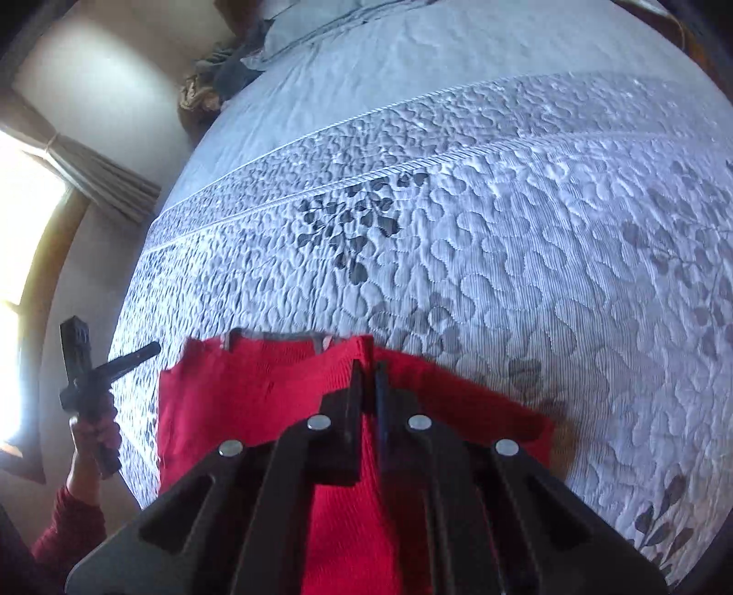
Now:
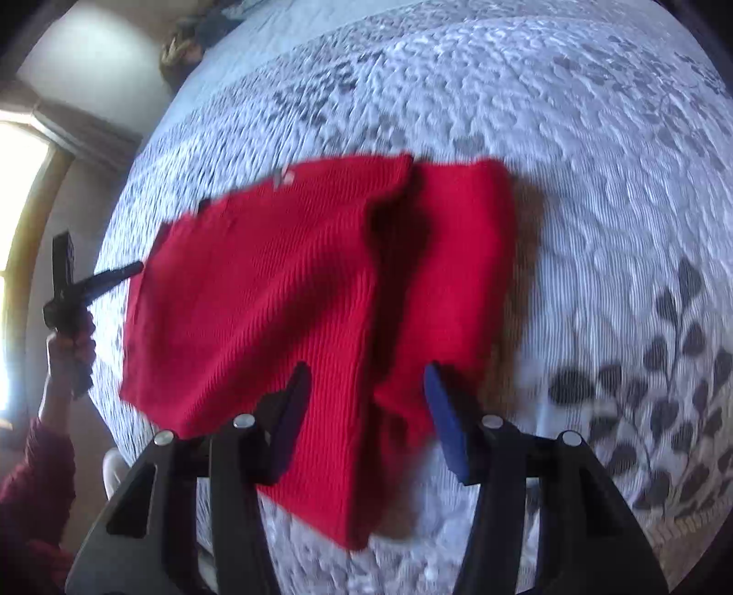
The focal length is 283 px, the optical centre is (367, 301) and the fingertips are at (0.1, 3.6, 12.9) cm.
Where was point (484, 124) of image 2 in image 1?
[543, 345]
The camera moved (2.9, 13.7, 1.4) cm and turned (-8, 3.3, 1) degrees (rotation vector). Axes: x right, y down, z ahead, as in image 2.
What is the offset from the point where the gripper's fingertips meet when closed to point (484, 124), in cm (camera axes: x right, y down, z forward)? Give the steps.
Same point in image 1: (543, 345)
Lens distortion: too large to triangulate
Estimated depth ≈ 16.9 cm
Right of the camera ≈ 8.8 cm
Down from the camera ≈ -13.3 cm
Offset = (right, down, depth) − fingertips = (8.8, -13.3, 16.9) − (0.1, 3.6, 12.9) = (8.7, -16.9, 4.0) cm
Between the fingers? no
